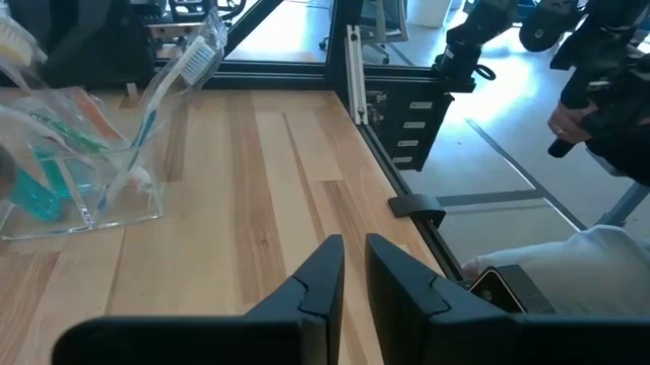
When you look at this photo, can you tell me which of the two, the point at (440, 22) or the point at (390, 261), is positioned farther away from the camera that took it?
Of the point at (440, 22) and the point at (390, 261), the more remote from the camera is the point at (440, 22).

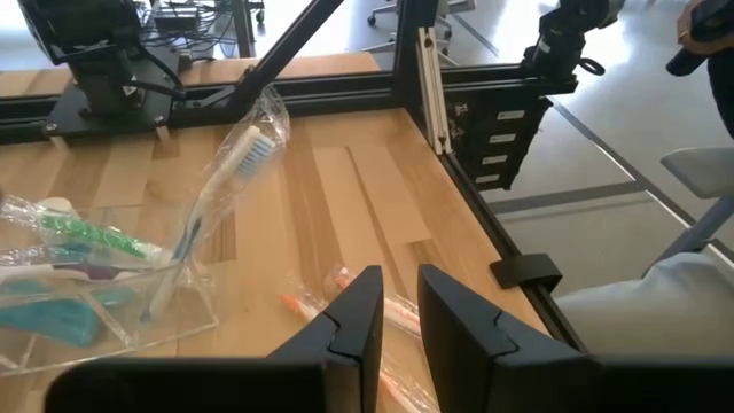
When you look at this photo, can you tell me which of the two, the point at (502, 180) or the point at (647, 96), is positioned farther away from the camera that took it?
Of the point at (502, 180) and the point at (647, 96), the more remote from the camera is the point at (647, 96).

